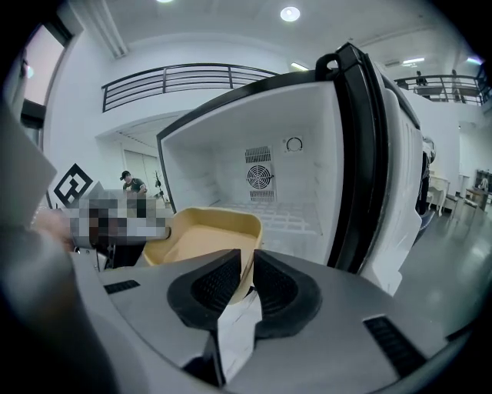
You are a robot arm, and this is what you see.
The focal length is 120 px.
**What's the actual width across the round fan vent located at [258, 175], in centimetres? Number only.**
7.8

